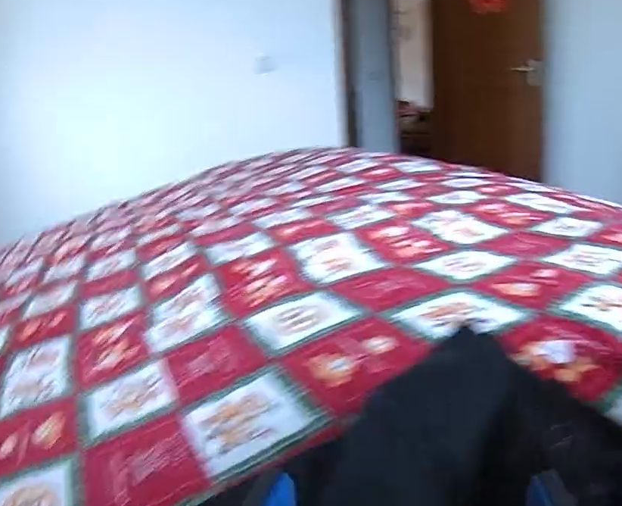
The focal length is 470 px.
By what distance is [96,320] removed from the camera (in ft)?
1.715

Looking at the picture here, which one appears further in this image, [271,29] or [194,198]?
[271,29]

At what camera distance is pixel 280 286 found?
0.496 m

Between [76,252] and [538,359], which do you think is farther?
[76,252]

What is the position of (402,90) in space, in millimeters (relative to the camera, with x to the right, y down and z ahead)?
(862, -1726, 4590)

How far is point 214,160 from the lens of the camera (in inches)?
94.67

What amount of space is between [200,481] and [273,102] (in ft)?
7.950

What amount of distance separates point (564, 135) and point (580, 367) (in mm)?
2420

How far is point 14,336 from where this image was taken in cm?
50.8

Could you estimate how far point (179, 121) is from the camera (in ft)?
7.442

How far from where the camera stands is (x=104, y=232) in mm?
934

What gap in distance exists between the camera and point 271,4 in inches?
90.34

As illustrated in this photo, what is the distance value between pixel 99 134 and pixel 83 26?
580 mm

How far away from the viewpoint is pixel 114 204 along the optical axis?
1367 mm

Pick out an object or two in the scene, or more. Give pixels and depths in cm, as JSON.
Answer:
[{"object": "brown door", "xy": [497, 41], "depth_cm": 240.2}, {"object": "red patchwork quilt", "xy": [134, 389], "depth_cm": 35.9}]

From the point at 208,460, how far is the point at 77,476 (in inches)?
3.90

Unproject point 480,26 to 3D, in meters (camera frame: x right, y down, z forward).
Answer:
(0.928, -1.443, 2.483)

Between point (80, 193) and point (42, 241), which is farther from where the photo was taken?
point (80, 193)
